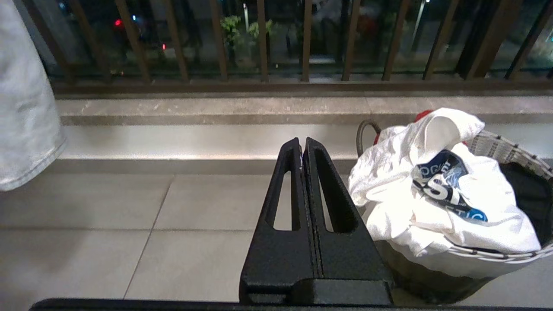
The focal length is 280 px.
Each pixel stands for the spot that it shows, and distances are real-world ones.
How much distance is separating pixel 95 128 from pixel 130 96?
170 mm

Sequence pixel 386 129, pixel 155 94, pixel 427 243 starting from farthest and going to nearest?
pixel 155 94 > pixel 386 129 > pixel 427 243

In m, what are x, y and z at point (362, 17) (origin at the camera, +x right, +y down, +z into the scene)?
(0.245, -0.396, 0.786)

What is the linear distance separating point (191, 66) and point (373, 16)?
1.871ft

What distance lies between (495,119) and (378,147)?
572 mm

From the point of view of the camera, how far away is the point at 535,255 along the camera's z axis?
1.420ft

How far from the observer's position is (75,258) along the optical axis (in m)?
0.828

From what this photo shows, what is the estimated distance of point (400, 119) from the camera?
33.86 inches

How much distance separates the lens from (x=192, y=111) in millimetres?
884

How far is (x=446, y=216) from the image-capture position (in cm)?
46.8

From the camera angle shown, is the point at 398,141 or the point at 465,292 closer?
the point at 398,141

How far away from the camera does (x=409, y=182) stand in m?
0.491

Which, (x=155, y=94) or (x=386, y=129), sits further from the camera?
(x=155, y=94)

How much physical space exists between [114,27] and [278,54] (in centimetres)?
49.3

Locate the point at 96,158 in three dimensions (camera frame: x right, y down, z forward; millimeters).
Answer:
(-665, 3, 1035)

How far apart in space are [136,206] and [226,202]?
0.311 m

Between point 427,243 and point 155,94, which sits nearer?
point 427,243

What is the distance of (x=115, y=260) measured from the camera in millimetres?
819

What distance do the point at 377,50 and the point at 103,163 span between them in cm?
104.3

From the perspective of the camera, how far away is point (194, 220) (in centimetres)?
91.9

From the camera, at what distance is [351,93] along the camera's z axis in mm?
902

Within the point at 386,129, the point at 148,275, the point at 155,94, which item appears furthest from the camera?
the point at 155,94

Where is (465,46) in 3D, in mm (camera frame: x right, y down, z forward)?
(587, -345, 856)
